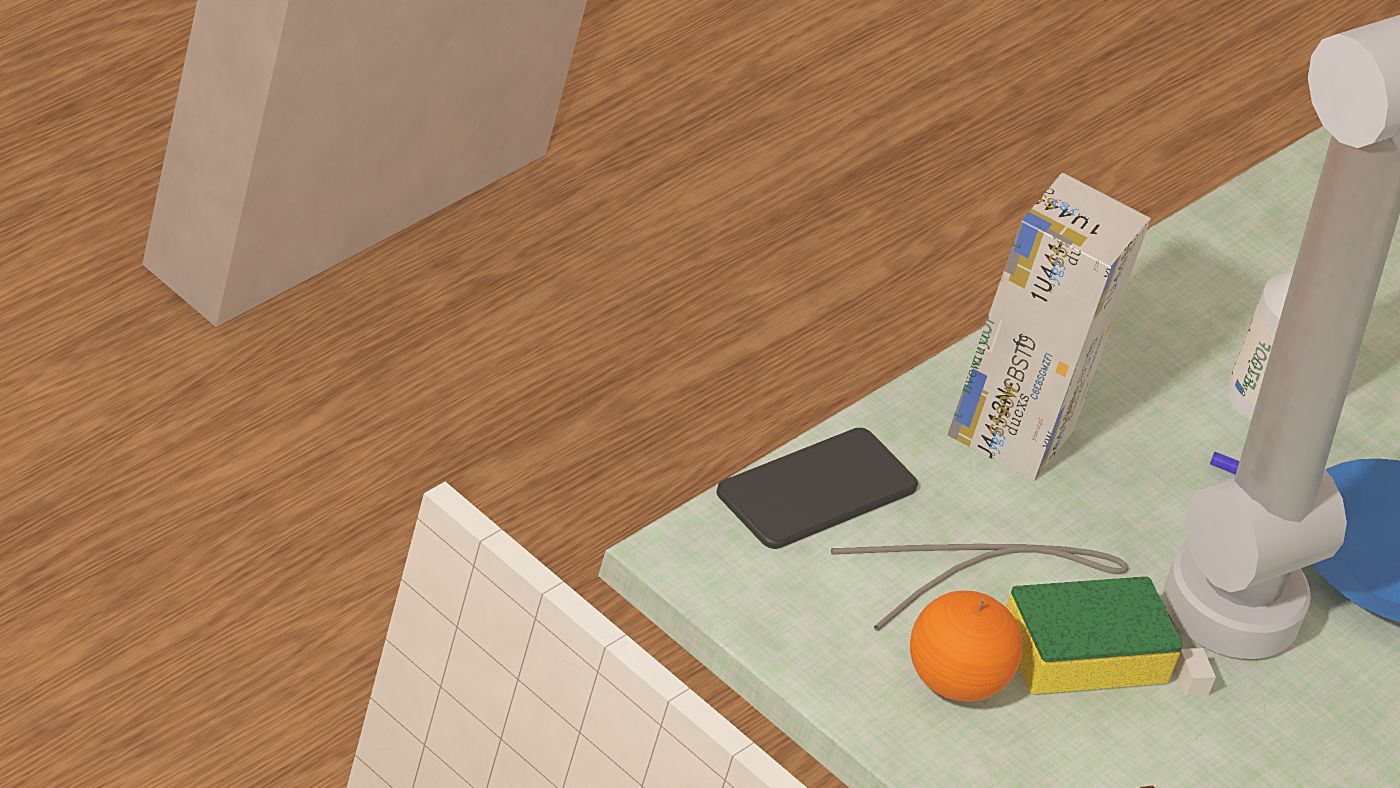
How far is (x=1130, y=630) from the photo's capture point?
13.293ft

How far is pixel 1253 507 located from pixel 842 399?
1.564 meters

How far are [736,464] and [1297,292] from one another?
5.206 ft

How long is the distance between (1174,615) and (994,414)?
0.202 meters

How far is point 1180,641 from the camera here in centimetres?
405.5

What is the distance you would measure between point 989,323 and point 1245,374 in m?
0.252

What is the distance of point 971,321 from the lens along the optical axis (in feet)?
18.731

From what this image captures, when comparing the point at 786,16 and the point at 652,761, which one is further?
the point at 786,16

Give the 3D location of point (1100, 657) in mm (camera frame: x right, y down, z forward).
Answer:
(281, 185, 4032)

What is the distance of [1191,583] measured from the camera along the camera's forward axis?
410.8cm

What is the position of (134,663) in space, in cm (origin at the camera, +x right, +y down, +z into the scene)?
(-50.3, 24.0, 511.8)

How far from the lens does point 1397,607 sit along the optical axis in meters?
4.178

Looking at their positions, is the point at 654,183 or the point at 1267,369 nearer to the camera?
the point at 1267,369

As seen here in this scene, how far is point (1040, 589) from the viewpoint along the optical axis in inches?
159.93

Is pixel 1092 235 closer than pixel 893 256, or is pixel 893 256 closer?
pixel 1092 235

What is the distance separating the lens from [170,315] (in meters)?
5.459

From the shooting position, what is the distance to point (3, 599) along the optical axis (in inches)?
202.36
